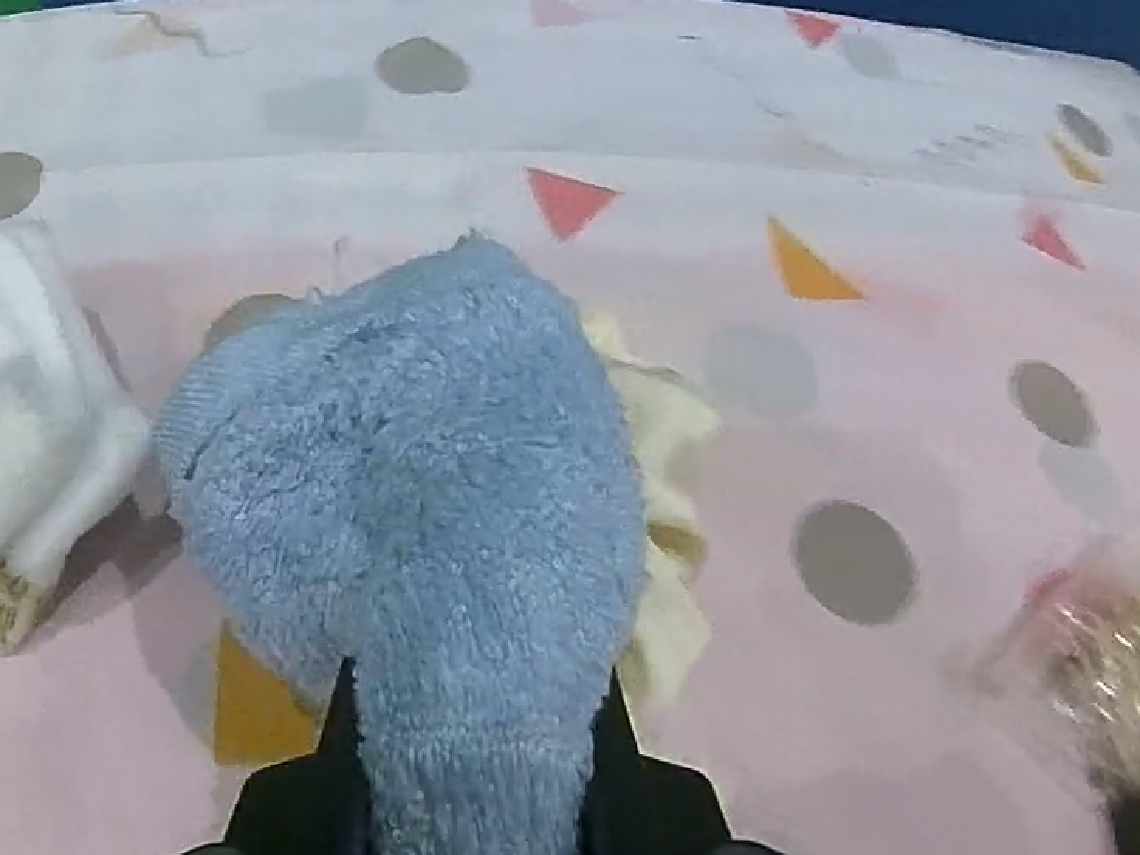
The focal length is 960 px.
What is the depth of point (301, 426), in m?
0.133
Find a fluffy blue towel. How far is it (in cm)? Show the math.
Pixel: (405, 485)
Endpoints: (288, 679), (643, 527)
Size in pixels = sqrt((643 - 288)**2 + (679 - 527)**2) = 386 px
Actual size ~ 4.9 cm
Depth = focal length * actual size / size in pixels = 960 * 4.9 / 386 = 12.2 cm
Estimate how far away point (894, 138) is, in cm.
32.2
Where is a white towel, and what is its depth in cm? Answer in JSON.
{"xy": [8, 436], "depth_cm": 14.9}
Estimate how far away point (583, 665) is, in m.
0.103
